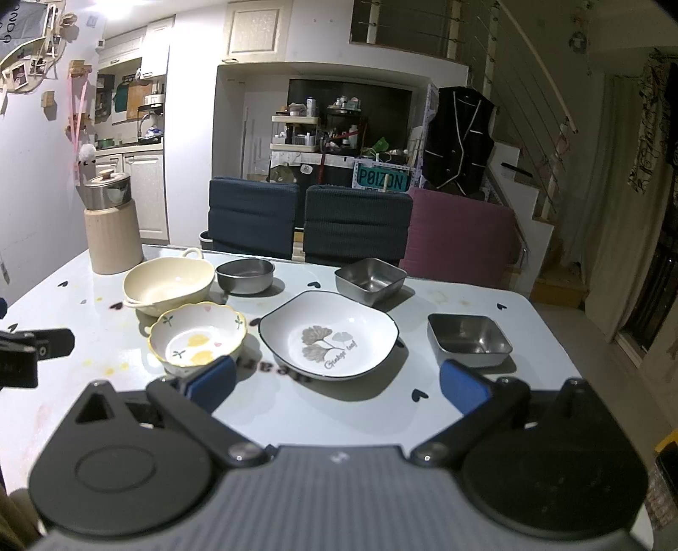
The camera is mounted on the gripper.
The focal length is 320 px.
Query: If I'm looking through this camera, how far away is the spot at (151, 417), in m?
Result: 0.08 m
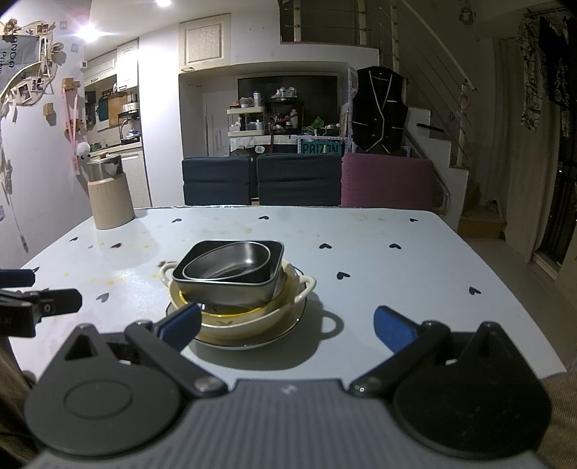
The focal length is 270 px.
Query: If I'm looking through this camera, how far away is the spot at (347, 331), in m?
Result: 0.36 m
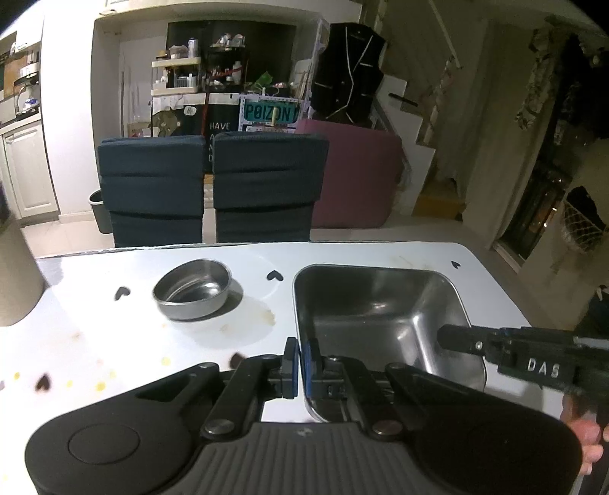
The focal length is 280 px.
Query: If I'm looking through this camera, how far away is the spot at (154, 106), in m?
Result: 1.45 m
